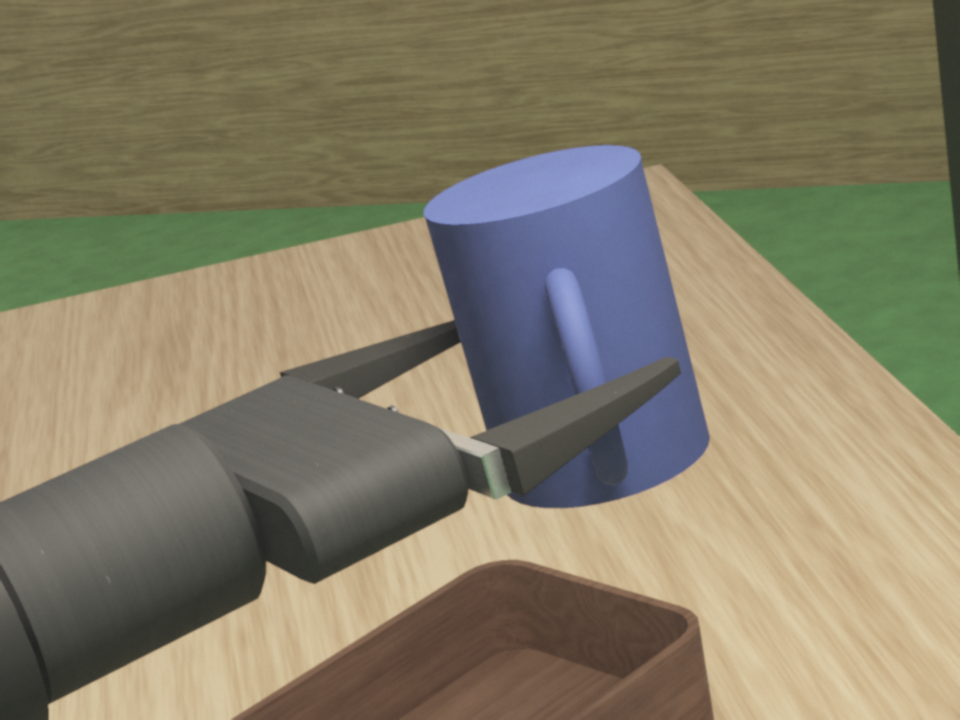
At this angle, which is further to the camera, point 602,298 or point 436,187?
point 436,187

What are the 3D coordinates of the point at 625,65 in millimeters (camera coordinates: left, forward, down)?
(-273, 3747, -552)

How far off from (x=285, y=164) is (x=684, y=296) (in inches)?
107.28

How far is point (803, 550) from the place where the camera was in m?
1.096

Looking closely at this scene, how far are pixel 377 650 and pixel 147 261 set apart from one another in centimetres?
310.3

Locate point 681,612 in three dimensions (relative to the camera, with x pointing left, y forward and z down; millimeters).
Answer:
(-96, 949, 120)

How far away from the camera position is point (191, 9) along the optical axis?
408.2cm

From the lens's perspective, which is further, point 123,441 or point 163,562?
point 123,441

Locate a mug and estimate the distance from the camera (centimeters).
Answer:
(563, 279), 58.6 centimeters

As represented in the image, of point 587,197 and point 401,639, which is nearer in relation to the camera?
point 587,197

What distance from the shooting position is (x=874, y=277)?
3202 mm

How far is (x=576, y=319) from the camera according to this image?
57.5cm

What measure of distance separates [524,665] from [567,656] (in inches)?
0.90

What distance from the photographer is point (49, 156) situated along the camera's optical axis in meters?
4.382

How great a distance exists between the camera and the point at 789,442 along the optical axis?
122.8cm

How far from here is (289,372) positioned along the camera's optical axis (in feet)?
2.133

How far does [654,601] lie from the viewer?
0.963 metres

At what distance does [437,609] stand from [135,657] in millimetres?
473
